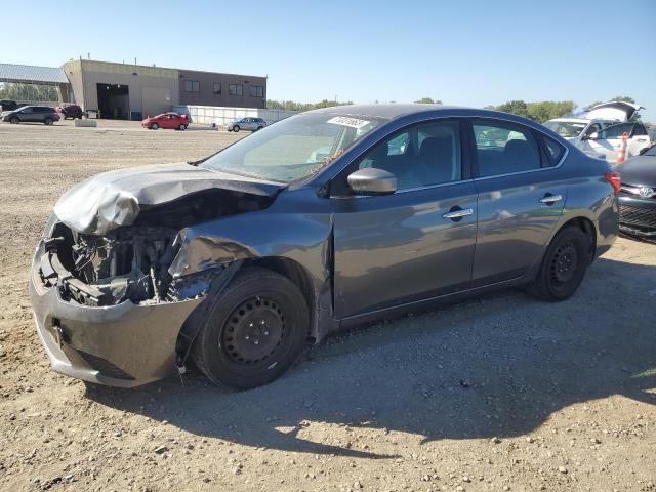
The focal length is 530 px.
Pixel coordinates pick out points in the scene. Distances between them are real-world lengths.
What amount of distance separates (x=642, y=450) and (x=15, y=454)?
335cm

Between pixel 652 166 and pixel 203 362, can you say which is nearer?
pixel 203 362

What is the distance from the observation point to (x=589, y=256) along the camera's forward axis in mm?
5172

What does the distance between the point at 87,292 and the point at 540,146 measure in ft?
12.9

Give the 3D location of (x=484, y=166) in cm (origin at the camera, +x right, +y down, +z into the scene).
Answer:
(127, -64, 426)

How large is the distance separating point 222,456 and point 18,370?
167 centimetres

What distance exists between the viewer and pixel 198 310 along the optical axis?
9.90ft

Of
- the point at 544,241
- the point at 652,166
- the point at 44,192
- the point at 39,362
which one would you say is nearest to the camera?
the point at 39,362

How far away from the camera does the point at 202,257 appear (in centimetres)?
295

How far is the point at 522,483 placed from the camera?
2.63m

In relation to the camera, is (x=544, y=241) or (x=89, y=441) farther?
(x=544, y=241)

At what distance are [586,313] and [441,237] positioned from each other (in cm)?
192

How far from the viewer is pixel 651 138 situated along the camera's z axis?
56.3 ft

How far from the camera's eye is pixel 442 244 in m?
3.92

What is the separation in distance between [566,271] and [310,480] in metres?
3.49

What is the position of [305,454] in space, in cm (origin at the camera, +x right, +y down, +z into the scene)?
(-12, 110, 277)

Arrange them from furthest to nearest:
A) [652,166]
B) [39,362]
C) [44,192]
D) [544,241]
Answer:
[44,192] > [652,166] > [544,241] > [39,362]

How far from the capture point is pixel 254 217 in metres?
3.16

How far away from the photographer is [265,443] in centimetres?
285

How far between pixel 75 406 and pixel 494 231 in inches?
127

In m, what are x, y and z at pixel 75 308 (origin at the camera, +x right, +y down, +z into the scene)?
(-1.37, 0.34, 2.85)

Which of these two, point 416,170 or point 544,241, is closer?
point 416,170

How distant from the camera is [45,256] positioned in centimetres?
358
